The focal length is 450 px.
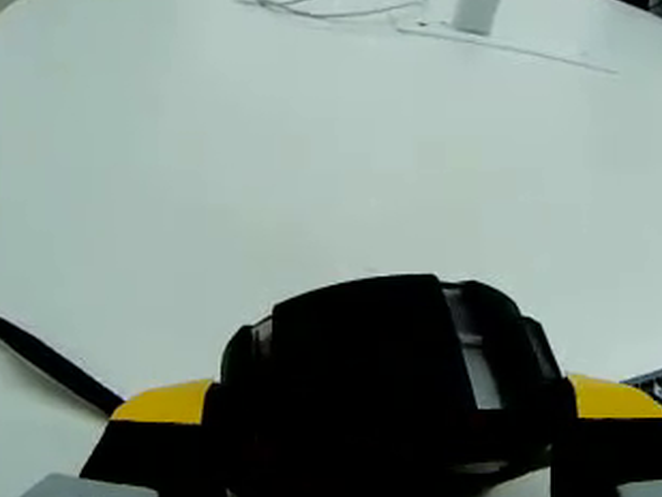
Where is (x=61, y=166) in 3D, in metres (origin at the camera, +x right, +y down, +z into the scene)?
(-0.154, -0.039, 0.221)

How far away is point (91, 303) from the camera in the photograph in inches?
6.75

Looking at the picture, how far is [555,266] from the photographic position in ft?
0.716

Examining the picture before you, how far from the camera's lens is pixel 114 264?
0.612 ft

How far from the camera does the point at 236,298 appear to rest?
18.6cm

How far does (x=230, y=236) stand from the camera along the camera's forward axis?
0.207 metres

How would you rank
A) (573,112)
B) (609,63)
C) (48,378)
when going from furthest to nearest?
(609,63), (573,112), (48,378)

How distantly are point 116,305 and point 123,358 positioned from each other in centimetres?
2.5

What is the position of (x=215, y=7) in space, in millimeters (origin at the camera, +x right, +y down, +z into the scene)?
(-124, -233, 396)

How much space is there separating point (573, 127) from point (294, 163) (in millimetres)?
240

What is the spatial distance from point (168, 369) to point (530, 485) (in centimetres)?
13.9

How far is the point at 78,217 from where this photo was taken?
0.200 m

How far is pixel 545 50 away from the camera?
45.3cm

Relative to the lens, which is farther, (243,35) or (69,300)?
(243,35)

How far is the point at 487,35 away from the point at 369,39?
0.154 meters

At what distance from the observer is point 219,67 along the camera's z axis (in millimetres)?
313

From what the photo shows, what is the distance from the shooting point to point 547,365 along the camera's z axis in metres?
0.089

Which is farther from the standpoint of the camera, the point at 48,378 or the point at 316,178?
the point at 316,178

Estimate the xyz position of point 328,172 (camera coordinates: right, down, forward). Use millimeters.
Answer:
(-1, -42, 248)

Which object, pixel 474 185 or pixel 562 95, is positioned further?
pixel 562 95

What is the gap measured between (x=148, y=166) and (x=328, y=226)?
0.105 m

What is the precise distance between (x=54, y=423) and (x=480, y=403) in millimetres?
144

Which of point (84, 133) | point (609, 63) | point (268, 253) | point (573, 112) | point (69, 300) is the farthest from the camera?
point (609, 63)
